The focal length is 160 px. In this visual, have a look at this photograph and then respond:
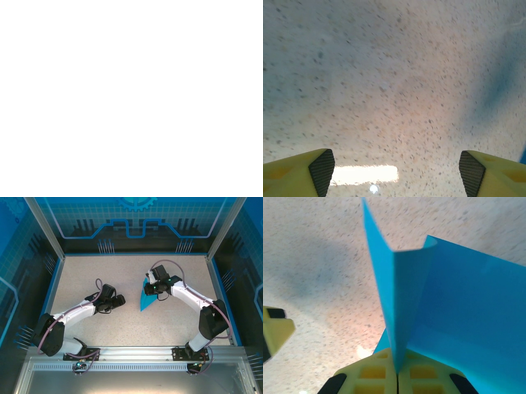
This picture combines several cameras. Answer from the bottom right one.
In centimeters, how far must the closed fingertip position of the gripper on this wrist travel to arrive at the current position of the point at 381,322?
15.2

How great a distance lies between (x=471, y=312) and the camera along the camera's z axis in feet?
0.563

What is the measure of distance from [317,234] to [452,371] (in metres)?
0.326

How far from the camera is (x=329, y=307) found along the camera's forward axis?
0.281 m

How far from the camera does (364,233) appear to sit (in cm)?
26.1

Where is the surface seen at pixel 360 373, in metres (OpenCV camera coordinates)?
(-0.014, 0.031, 0.064)

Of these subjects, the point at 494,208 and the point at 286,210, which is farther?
the point at 286,210

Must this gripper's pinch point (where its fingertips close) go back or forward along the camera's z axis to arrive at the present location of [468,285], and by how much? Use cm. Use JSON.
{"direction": "forward", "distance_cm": 8.2}

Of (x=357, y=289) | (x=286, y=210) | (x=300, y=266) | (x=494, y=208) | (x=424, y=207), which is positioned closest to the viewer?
(x=494, y=208)

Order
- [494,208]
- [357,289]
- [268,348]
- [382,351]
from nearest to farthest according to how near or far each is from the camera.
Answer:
[382,351], [268,348], [494,208], [357,289]

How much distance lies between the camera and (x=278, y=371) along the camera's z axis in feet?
1.054

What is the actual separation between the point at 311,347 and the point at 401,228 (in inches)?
10.22

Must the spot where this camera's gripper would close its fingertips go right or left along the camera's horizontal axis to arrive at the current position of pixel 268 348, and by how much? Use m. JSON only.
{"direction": "left", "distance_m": 0.121}

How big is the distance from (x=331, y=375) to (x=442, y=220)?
0.982 ft

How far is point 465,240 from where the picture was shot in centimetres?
20.5

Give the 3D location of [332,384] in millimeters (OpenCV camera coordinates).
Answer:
(-22, 30, 56)

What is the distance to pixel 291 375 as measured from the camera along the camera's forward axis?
308mm

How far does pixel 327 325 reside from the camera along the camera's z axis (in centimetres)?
28.1

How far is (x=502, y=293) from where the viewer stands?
169 mm

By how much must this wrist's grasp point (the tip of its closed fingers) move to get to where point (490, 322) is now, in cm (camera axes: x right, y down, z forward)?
(9.9, -0.8, 7.5)

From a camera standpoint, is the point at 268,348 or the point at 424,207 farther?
the point at 424,207

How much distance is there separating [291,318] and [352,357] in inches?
6.15

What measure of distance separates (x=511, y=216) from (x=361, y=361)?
0.228 m

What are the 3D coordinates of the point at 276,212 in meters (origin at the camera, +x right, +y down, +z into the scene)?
(-0.259, -0.185, 0.348)

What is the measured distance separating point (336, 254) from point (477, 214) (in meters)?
0.224

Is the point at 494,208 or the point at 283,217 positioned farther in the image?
the point at 283,217

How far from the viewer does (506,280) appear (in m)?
0.171
